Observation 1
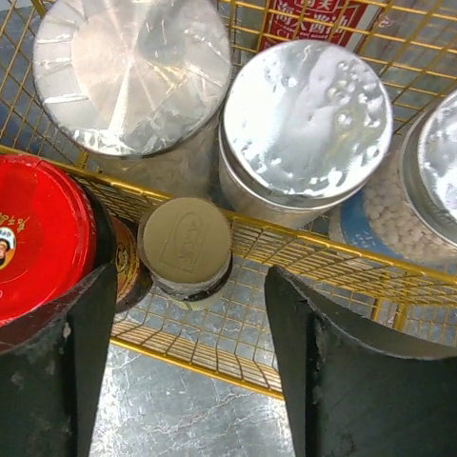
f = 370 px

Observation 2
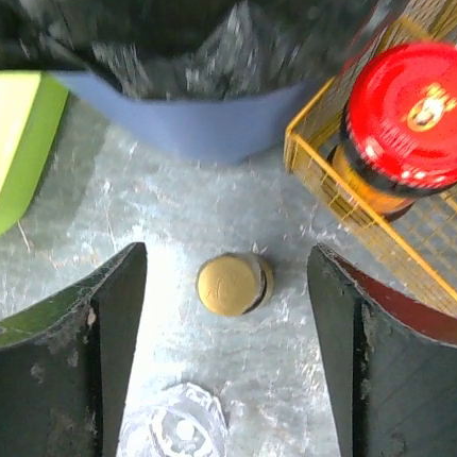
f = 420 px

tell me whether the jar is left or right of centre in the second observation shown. right
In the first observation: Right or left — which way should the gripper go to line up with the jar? left
